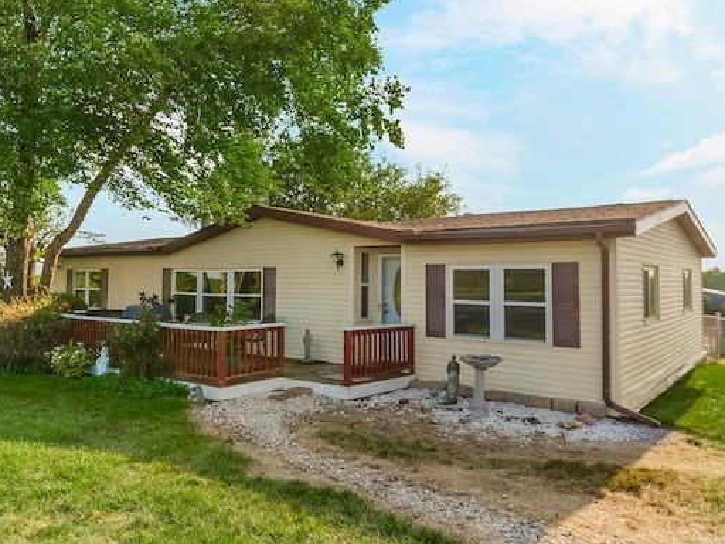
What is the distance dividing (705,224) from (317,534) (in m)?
11.8

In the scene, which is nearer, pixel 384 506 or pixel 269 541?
pixel 269 541

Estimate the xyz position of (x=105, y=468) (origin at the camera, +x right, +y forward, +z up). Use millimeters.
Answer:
(-2393, 5051, -1824)

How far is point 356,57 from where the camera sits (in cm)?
1296

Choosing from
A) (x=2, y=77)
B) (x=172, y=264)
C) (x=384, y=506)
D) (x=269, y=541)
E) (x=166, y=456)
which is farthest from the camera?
(x=172, y=264)

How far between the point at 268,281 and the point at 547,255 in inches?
233

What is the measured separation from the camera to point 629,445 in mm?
6599

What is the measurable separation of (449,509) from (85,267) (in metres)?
14.7

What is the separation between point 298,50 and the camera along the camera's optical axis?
1177cm

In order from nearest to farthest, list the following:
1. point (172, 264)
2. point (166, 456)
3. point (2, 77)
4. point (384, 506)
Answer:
point (384, 506)
point (166, 456)
point (2, 77)
point (172, 264)

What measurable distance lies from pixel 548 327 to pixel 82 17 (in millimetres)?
10432

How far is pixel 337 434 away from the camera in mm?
6584

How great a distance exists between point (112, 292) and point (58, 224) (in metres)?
3.77

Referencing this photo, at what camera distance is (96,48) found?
33.5ft

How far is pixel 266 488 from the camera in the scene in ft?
15.5

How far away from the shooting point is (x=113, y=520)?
4014mm

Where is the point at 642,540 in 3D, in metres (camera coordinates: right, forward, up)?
(2.00, 4.13, -1.93)

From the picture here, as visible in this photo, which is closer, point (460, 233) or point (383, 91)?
point (460, 233)

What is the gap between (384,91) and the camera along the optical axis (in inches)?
555

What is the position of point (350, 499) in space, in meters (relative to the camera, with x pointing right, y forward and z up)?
(-0.10, 4.54, -1.85)

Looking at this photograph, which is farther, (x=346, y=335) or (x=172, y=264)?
(x=172, y=264)

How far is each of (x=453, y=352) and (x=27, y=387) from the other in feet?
23.1

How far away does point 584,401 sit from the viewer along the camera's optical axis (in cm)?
796
